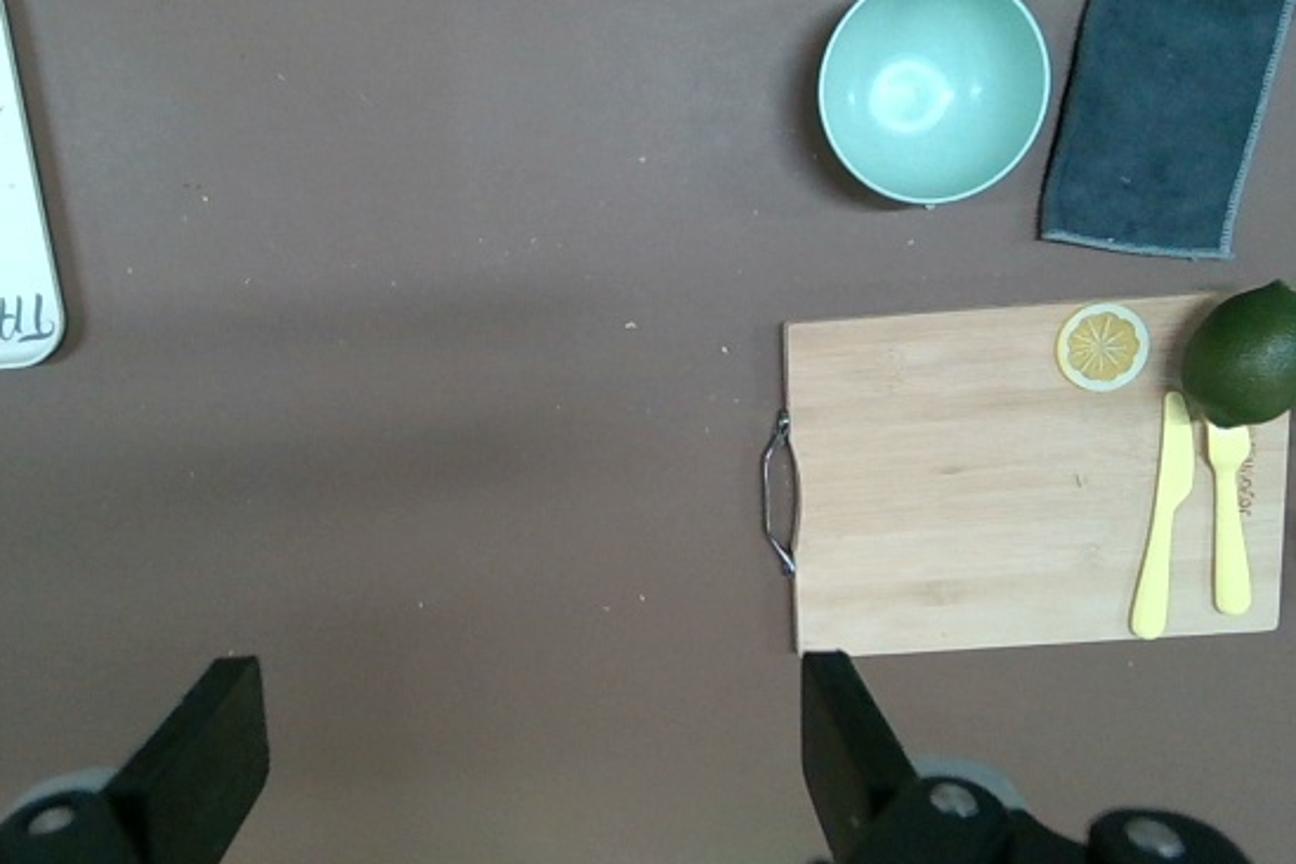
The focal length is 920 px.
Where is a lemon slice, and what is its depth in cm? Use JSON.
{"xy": [1101, 343], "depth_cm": 58.7}
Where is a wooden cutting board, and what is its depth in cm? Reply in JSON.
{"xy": [976, 492], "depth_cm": 60.9}
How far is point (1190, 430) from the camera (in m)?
0.59
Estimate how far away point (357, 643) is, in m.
0.65
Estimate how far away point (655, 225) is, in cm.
59.6
